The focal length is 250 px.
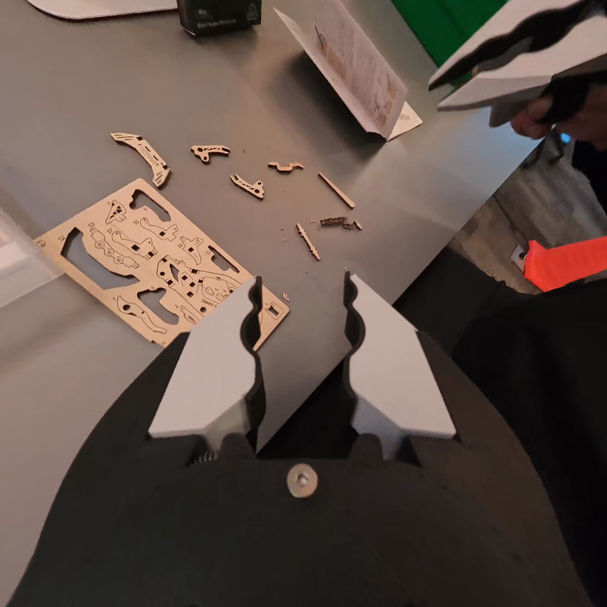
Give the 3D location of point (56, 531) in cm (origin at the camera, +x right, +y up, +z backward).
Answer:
(-4.5, -4.1, -4.6)

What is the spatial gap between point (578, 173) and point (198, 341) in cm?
342.1

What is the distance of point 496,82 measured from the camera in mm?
174

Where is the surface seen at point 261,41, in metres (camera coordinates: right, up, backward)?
(-0.051, 0.318, -0.309)

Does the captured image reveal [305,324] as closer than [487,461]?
No

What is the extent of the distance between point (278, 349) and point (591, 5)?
322 mm

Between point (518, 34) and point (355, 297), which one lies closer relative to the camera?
point (355, 297)

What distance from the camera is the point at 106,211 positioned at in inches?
7.72

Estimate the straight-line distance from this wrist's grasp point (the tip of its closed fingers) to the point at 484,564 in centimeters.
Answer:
12.8

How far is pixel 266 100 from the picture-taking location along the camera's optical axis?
28.7 centimetres

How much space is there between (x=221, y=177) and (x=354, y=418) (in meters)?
0.246

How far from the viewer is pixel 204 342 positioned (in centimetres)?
8.8

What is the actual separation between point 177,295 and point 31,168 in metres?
0.142

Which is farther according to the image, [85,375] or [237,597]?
[85,375]

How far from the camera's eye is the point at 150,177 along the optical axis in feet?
0.718

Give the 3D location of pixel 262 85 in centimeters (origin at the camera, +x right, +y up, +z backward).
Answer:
(-4.7, 24.9, -29.0)

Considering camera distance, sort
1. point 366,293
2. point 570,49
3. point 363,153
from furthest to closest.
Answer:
point 363,153 > point 570,49 > point 366,293

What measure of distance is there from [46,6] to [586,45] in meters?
0.420

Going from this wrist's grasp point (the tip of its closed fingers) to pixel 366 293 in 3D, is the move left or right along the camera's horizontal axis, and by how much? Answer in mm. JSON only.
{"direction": "right", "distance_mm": 28}

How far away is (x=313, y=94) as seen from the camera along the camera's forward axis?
0.315 metres

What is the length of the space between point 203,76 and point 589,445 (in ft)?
1.458

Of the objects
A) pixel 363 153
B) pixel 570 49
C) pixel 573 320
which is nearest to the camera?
pixel 570 49

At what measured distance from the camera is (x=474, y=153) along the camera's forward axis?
0.405m

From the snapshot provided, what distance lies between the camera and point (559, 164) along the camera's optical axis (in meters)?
2.137

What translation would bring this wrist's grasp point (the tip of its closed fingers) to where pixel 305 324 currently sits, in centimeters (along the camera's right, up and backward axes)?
(0.2, -3.5, -8.0)

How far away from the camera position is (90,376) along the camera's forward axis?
0.170 meters

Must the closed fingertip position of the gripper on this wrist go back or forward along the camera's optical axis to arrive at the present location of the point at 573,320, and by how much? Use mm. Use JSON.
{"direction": "forward", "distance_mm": 66}
